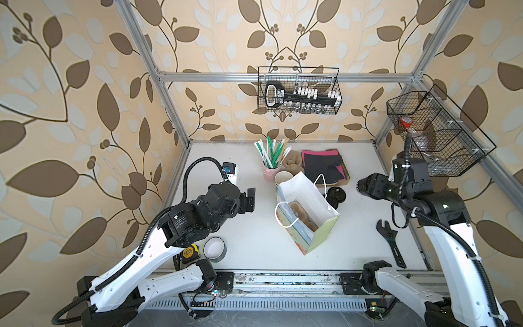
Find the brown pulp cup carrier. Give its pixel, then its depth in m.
(300, 212), 0.905 m
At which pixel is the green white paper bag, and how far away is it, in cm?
(308, 216), 87.6 cm
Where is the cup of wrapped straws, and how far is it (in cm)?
(272, 153), 99.1 cm
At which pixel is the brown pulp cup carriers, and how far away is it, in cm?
(293, 164), 104.8 cm
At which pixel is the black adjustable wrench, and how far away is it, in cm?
(390, 235), 85.8 cm
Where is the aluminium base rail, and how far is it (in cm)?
(227, 283), 75.0 cm
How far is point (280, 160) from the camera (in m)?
0.988
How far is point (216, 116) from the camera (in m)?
1.129
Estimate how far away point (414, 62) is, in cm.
88.2
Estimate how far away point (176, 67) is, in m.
0.922
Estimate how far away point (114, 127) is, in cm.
71.2
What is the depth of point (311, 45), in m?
0.840
